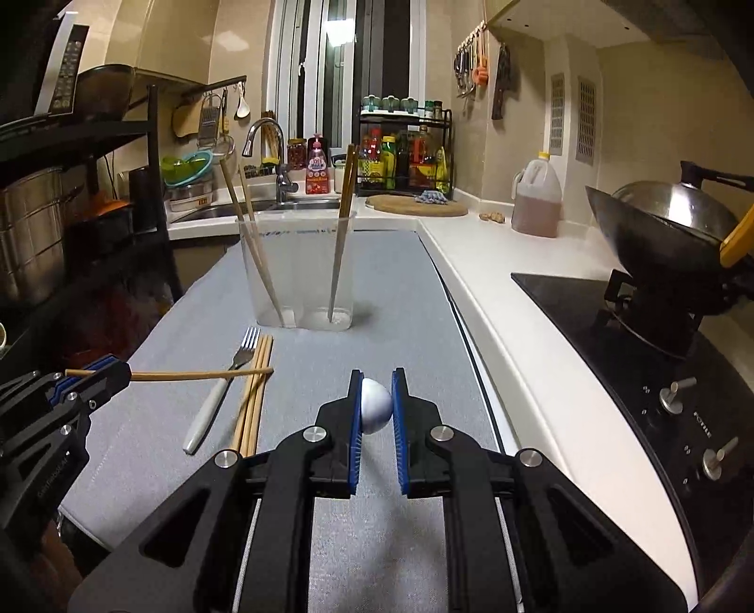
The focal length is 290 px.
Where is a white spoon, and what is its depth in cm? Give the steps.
Position in the image: (375, 405)
Endpoints: (376, 381), (376, 432)
Size in pixels = 432 − 381 = 51 px
Real size ≈ 2.2 cm
Depth = focal length × real size / size in pixels = 290 × 2.2 / 51 = 12.5 cm
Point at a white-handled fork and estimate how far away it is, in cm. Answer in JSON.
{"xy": [221, 391], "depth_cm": 28.1}
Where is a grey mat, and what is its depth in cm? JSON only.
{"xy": [390, 302], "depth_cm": 46.2}
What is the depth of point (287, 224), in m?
0.330
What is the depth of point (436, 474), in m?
0.067
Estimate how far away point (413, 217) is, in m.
0.808
